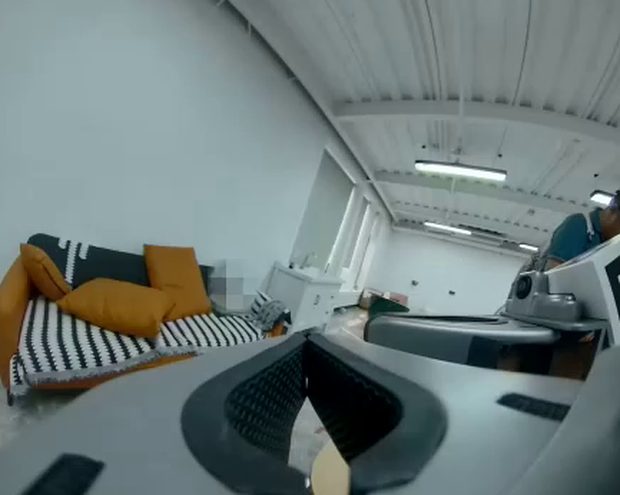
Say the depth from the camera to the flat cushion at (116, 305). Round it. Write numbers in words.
three feet

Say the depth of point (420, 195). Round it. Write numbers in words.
fifteen feet

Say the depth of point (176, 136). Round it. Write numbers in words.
four feet

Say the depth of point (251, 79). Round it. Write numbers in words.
five feet

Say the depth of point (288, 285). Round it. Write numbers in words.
eight feet

